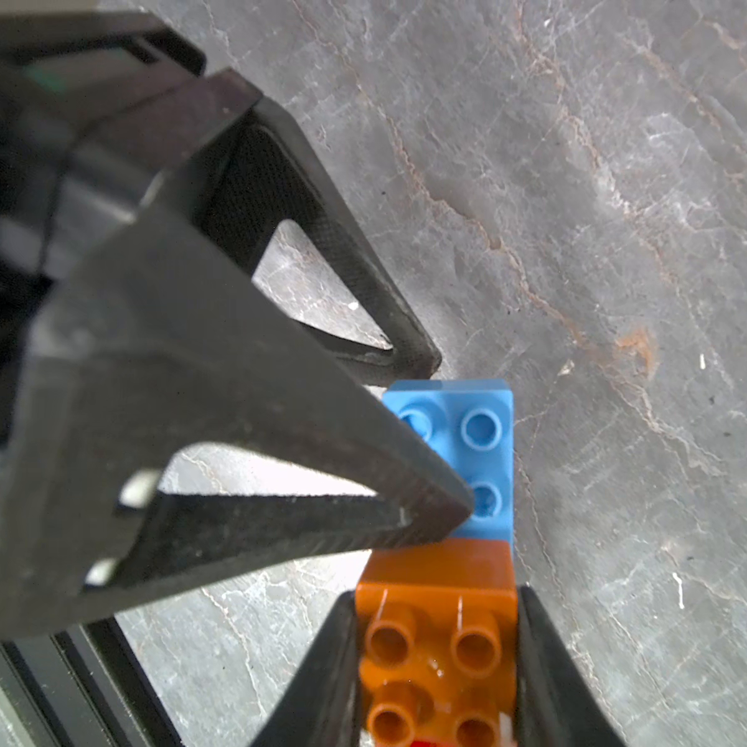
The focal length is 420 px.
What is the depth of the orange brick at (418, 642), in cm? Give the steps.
Real size ≈ 2.9 cm
Edge pixels: (362, 642), (515, 642)
Size in pixels = 515 - 362 = 153 px
Depth = focal length × real size / size in pixels = 420 × 2.9 / 153 = 8.0 cm
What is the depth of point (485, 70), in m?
0.163
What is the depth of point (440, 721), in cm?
8.3
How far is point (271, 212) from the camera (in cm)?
10.1
